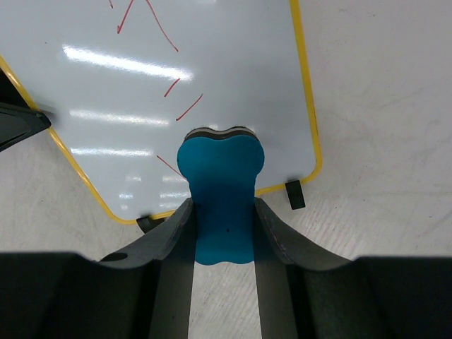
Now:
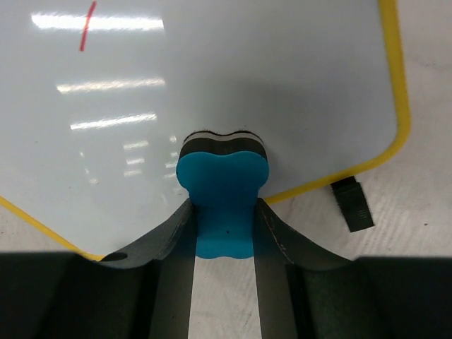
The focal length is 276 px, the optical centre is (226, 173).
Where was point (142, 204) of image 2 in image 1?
[172, 184]
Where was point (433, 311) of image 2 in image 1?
on the gripper
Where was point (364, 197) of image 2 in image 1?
[301, 190]
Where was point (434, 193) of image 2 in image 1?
[340, 193]
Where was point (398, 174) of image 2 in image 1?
[322, 181]
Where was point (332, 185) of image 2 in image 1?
[285, 182]
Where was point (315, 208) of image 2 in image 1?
[274, 198]
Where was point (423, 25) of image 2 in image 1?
[340, 100]
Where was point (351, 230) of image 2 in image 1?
[293, 209]
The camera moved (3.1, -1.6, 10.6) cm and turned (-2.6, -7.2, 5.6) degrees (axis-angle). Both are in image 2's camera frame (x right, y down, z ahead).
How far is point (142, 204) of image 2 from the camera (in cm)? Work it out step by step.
Same point in image 1: (172, 184)
Lens distortion: small
With the camera's turn undone = (172, 184) rotated by (2.6, 7.2, -5.6) degrees = (208, 175)
Disparity in x = 208 − 142 = 66 px
Pixels from centre = 208 − 226 = -18 px
Depth = (focal length × move right − pixels from centre × move ahead) / disparity = (276 × 3.1 − (-18) × 10.6) / 66 = (855.6 − (-190.8)) / 66 = 1046.4 / 66 = 15.9 cm
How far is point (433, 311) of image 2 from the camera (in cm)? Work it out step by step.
Same point in image 1: it moves with the camera, so can't triangulate
Depth ≈ 3.0 cm
